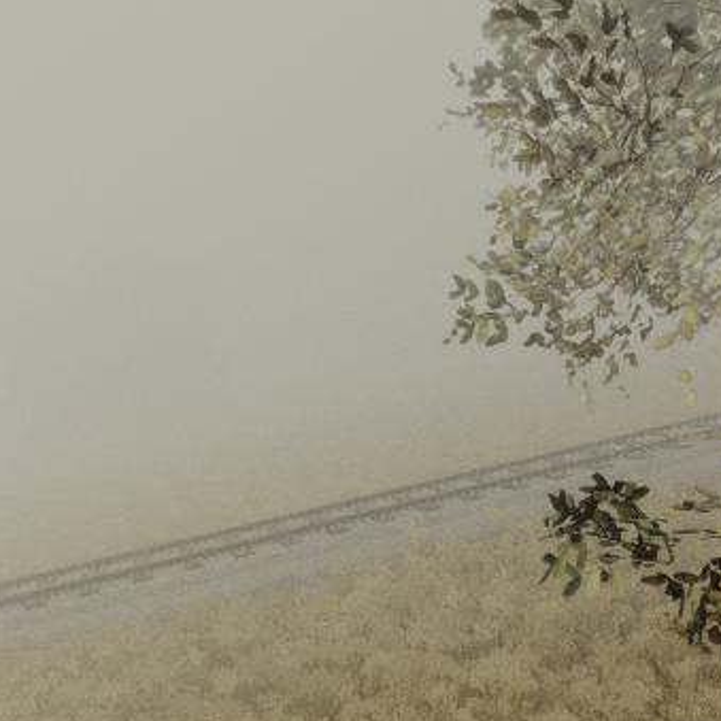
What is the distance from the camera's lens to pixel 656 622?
31.3ft

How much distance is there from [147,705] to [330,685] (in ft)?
8.37

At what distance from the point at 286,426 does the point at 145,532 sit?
2714cm

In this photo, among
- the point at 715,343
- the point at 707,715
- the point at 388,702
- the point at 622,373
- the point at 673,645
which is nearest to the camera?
the point at 707,715

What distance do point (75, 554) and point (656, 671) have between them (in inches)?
554

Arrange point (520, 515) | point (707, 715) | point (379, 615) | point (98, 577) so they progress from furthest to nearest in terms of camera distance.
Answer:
point (520, 515) → point (98, 577) → point (379, 615) → point (707, 715)

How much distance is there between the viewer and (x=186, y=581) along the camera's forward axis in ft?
43.9

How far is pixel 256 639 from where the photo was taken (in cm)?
1086

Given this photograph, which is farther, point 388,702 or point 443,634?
point 443,634

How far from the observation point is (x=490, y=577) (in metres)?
11.9

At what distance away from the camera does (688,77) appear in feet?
19.4

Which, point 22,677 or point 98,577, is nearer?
point 22,677

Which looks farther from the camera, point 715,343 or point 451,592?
point 715,343

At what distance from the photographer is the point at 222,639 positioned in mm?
10366

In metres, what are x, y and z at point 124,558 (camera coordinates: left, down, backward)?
(5.53, 4.62, -15.24)

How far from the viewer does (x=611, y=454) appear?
58.0 ft

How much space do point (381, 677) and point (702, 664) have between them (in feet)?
11.8
